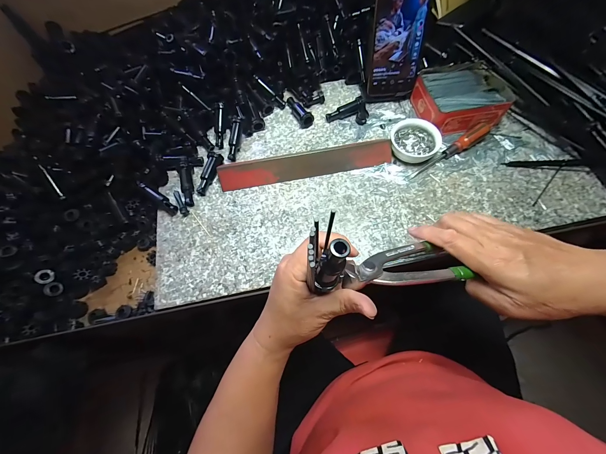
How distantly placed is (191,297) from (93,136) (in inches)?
11.41

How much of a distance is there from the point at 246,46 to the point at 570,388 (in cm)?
167.4

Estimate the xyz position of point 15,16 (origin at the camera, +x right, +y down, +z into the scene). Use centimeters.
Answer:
(-58.0, -42.6, 52.2)

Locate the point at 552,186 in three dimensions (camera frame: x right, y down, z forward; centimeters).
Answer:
(36.5, -6.0, 37.9)

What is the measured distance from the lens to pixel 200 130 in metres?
0.412

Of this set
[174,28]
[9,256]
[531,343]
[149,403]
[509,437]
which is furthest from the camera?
[531,343]

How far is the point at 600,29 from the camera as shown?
38.1 cm

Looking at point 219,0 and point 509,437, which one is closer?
point 509,437

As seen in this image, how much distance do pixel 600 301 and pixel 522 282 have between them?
5.1cm

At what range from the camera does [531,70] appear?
0.402 metres

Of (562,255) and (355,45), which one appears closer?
(562,255)

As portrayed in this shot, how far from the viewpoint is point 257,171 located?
0.386 metres

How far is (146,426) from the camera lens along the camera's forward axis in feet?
3.109

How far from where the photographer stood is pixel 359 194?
382 mm

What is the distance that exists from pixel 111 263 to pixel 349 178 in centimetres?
36.5

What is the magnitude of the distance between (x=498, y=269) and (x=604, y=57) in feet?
1.370

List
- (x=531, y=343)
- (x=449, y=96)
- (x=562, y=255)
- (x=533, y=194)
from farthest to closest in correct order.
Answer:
(x=531, y=343)
(x=449, y=96)
(x=533, y=194)
(x=562, y=255)

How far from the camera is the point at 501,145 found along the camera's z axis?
412 mm

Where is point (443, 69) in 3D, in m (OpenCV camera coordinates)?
(0.230, -0.258, 0.425)

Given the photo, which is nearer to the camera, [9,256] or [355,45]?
[9,256]

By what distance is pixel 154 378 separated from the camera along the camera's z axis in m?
1.003

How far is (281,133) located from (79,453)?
1285mm

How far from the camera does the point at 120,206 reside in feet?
1.258
